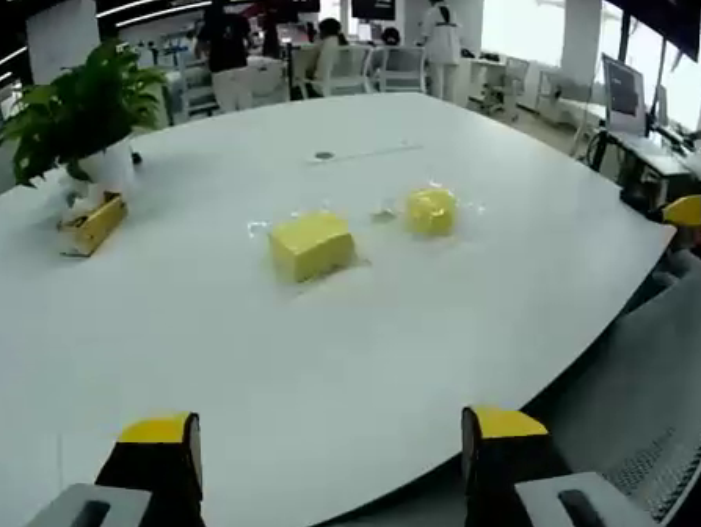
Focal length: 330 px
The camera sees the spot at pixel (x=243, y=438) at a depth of 25 cm.
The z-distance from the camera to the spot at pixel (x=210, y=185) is 60 cm.
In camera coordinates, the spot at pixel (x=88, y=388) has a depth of 26 cm.
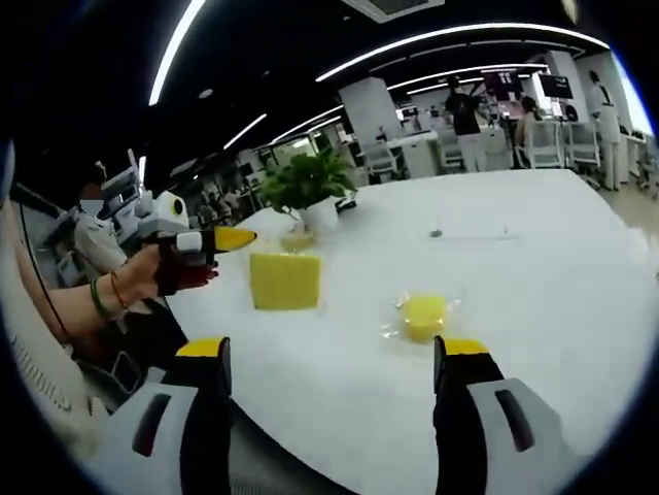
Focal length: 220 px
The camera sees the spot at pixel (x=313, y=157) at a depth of 74 cm.
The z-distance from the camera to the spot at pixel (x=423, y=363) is 27 cm.
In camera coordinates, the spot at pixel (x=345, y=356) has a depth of 35 cm.
